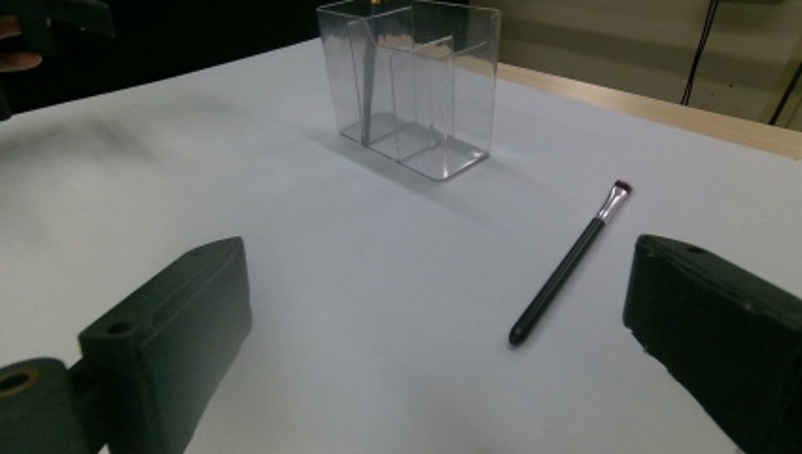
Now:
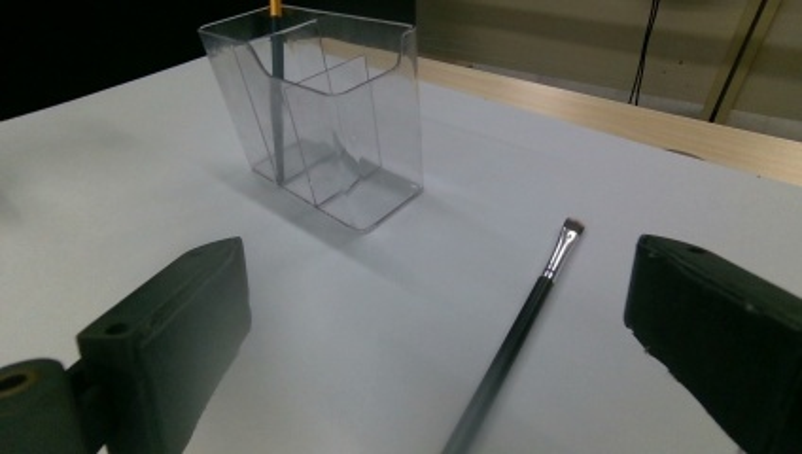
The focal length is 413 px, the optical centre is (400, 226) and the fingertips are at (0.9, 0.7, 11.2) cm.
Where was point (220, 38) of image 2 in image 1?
[337, 15]
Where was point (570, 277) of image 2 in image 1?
[615, 228]
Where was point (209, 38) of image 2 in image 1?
[325, 16]
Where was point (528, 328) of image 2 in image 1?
[571, 270]
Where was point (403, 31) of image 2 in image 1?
[491, 13]
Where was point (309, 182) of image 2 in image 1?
[395, 142]
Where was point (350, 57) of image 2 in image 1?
[441, 36]
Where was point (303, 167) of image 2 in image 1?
[391, 127]
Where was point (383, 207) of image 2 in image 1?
[457, 164]
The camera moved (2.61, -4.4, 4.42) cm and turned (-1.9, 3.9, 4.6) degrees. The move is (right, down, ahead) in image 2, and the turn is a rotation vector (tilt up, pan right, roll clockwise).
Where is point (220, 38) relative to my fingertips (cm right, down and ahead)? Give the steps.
Same point in image 1: (337, 15)
Lens distortion: small
With the camera's turn undone = (337, 15) rotated by (1.9, -3.9, -4.6) degrees = (289, 1)
Disparity in x = 289 − 220 = 69 px
Pixels from centre = 289 − 400 = -111 px
Depth = (focal length × move right − pixels from centre × move ahead) ÷ disparity = (413 × 2.61 − (-111) × 4.42) ÷ 69 = (1077.93 − (-490.62)) ÷ 69 = 1568.55 ÷ 69 = 22.7 cm
Right of the camera = (x − centre x) × depth ÷ focal length = (220 − 400) × 22.7 ÷ 413 = -9.9 cm
Down from the camera = (y − centre y) × depth ÷ focal length = (38 − 226) × 22.7 ÷ 413 = -10.3 cm
Offset = (right, down, depth) − fingertips = (-9.9, -10.3, 22.7) − (0.9, 0.7, 11.2) = (-10.8, -11.0, 11.5) cm
Would closing now pinch that exact spot? no
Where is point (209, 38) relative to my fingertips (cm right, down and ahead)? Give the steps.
Same point in image 1: (325, 16)
Lens distortion: small
With the camera's turn undone = (325, 16) rotated by (1.9, -3.9, -4.6) degrees = (276, 3)
Disparity in x = 276 − 209 = 67 px
Pixels from centre = 276 − 400 = -124 px
Depth = (focal length × move right − pixels from centre × move ahead) ÷ disparity = (413 × 2.61 − (-124) × 4.42) ÷ 67 = (1077.93 − (-548.08)) ÷ 67 = 1626.01 ÷ 67 = 24.3 cm
Right of the camera ≈ -11.4 cm
Down from the camera ≈ -11.2 cm
Offset = (right, down, depth) − fingertips = (-11.4, -11.2, 24.3) − (0.9, 0.7, 11.2) = (-12.3, -11.9, 13.1) cm
Would closing now pinch that exact spot? no
